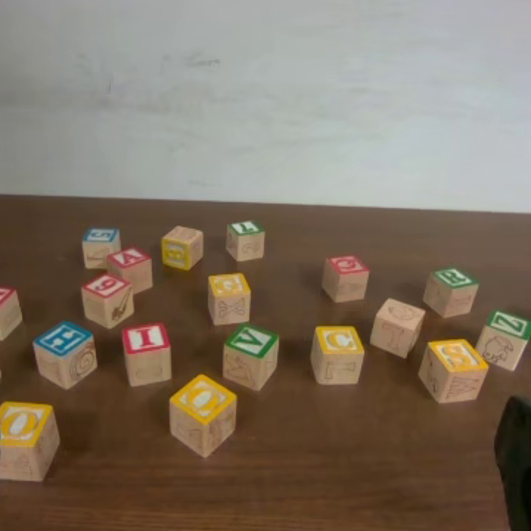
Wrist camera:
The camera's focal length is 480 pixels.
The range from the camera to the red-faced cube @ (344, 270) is 43.5 centimetres.
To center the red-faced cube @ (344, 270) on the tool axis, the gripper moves 10.2 centimetres right and 12.3 centimetres down.
